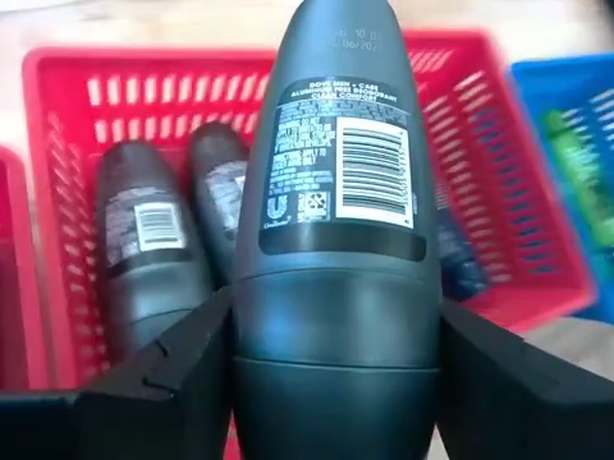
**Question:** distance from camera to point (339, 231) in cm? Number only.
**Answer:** 7.7

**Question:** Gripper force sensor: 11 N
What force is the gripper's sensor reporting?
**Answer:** The gripper's force sensor reports 11 N.

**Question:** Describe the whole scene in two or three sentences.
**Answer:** A dark gripper holds a dark grey Dove Men+Care deodorant bottle with its back label facing the camera. Behind it is a red plastic basket with similar dark bottles inside, and part of a blue basket shows on the right. The baskets rest on a pale surface.

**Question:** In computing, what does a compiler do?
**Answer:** A compiler translates source code written by a programmer into another form, usually machine code that a computer can run.

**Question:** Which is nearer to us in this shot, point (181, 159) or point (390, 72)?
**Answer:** point (390, 72)

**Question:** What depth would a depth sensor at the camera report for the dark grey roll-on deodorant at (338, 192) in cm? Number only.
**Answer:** 8.0

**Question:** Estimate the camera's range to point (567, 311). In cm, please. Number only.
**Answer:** 21.4

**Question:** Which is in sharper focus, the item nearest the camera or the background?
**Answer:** The item nearest the camera

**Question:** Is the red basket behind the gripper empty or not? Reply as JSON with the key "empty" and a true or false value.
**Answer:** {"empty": false}

